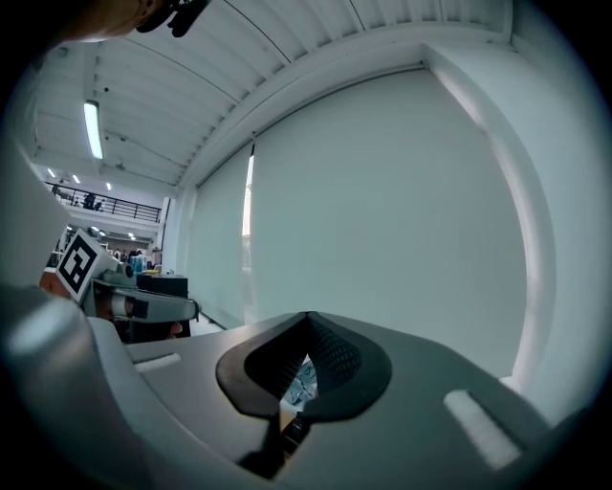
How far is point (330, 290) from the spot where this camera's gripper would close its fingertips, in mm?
671

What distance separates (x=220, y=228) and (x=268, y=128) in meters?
1.188

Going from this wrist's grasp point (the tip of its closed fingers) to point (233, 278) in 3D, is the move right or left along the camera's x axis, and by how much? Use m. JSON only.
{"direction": "left", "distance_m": 0.673}

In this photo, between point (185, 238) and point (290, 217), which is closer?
point (290, 217)

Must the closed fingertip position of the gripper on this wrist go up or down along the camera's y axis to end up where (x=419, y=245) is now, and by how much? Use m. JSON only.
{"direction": "up", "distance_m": 0.040}

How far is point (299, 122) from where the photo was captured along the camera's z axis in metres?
1.017

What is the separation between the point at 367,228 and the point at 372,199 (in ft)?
0.483

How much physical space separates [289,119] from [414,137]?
1089 millimetres

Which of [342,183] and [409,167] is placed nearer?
[409,167]

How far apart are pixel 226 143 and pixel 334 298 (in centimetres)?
205.4

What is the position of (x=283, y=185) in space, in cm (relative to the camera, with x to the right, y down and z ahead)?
(-17.9, -41.7, 100.4)

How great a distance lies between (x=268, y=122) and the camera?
1.211 m

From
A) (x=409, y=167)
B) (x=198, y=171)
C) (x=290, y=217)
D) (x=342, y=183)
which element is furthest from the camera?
(x=198, y=171)

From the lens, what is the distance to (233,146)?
150.7cm

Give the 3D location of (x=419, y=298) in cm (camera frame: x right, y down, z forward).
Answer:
(47.2, 23.7, 50.1)

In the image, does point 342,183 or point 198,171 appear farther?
point 198,171

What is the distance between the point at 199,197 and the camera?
79.85 inches

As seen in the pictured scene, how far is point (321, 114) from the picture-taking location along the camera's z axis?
90.4cm

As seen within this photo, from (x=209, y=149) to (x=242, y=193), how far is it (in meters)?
1.049

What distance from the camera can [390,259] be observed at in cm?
59.3

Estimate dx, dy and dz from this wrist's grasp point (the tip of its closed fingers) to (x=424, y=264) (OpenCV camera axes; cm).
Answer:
(49.7, 4.1, 40.4)

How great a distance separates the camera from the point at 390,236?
1.981 feet

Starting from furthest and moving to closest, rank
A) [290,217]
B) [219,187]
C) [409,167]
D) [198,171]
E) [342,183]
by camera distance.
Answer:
1. [198,171]
2. [219,187]
3. [290,217]
4. [342,183]
5. [409,167]

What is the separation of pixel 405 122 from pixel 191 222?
3019mm

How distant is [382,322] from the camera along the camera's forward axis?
57.3 cm

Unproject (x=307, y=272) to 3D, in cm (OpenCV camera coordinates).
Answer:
(-0.3, 17.3, 82.1)

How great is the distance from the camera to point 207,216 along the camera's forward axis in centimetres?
170.9
